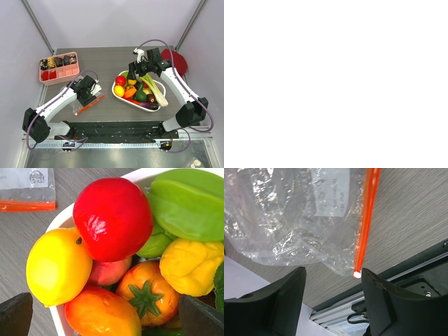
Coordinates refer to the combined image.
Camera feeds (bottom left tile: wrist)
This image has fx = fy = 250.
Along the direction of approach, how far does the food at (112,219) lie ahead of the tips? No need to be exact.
Approximately 9cm
